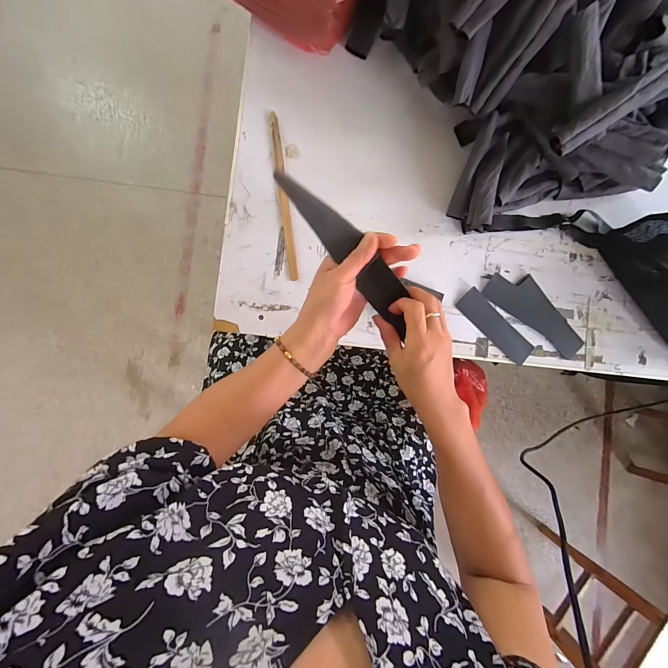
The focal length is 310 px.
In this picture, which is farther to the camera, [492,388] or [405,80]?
[492,388]

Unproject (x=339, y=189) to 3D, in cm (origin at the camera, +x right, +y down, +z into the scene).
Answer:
(0.9, -23.7, 50.5)

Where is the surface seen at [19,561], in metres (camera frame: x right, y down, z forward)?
(-0.178, 0.129, 0.174)

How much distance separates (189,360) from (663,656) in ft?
5.729

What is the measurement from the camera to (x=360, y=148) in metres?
0.512

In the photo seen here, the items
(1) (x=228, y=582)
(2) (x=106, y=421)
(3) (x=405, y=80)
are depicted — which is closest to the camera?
(1) (x=228, y=582)

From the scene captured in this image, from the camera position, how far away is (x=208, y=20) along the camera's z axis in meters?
1.279

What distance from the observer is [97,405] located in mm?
1215

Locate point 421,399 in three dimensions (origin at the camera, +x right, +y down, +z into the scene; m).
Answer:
(0.097, 0.073, 0.341)

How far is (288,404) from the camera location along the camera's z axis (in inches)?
20.70

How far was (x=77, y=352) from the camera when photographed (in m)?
1.217

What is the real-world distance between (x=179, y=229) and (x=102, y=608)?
4.296ft

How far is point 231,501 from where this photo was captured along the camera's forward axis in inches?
10.24

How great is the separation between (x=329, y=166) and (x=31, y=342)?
55.06 inches

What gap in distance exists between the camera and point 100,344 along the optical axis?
122.3cm

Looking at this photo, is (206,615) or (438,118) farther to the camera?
(438,118)

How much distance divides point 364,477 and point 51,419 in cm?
139.8

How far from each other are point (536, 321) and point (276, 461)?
0.475m

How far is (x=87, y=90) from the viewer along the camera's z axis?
4.085ft

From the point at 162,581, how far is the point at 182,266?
4.080ft

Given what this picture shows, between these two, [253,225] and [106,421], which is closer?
[253,225]

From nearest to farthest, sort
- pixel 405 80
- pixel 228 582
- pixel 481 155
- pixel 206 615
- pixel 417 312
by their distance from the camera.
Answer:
1. pixel 206 615
2. pixel 228 582
3. pixel 417 312
4. pixel 481 155
5. pixel 405 80

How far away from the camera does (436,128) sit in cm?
52.0
